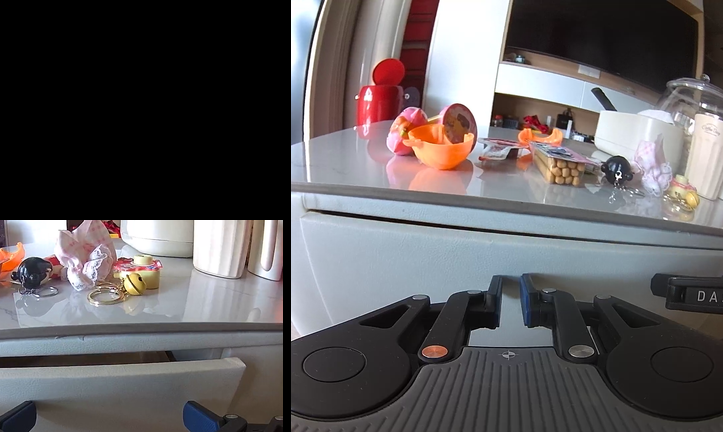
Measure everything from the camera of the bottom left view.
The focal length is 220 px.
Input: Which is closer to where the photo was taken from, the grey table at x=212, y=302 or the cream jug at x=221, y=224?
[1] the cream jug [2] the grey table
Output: [2] the grey table
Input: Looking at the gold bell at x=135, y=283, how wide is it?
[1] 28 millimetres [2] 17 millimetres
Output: [2] 17 millimetres
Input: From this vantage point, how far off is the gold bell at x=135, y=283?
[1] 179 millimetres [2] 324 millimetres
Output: [1] 179 millimetres
